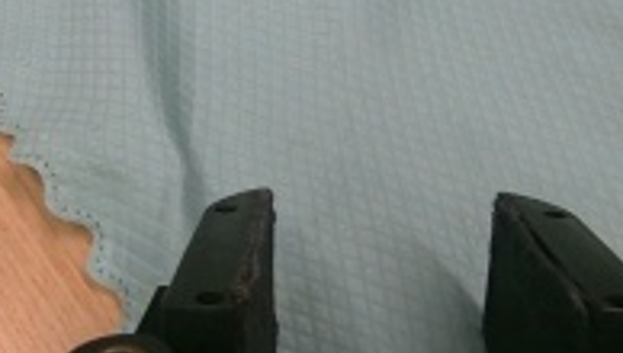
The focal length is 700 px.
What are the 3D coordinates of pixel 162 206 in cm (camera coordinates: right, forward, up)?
(-2.6, 12.2, -0.5)

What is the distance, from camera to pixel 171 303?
0.069 metres

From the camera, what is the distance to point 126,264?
11.6cm

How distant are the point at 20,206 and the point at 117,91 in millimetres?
29

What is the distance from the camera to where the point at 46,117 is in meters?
0.133

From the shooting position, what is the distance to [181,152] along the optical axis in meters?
0.128

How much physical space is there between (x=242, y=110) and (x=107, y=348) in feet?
0.235

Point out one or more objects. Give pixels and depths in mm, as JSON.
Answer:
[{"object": "cloth", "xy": [415, 36], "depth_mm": 143}]

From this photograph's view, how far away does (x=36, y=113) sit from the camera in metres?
0.134

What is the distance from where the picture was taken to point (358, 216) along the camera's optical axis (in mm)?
120

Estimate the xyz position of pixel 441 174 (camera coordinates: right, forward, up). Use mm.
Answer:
(23, 125, 0)

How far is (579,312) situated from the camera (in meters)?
0.068

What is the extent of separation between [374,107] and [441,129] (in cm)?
1.3

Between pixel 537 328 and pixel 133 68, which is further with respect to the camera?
pixel 133 68

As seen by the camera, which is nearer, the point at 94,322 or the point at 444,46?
the point at 94,322

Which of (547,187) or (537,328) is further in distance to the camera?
(547,187)

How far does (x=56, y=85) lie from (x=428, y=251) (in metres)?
0.078

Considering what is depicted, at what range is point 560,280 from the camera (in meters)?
0.073
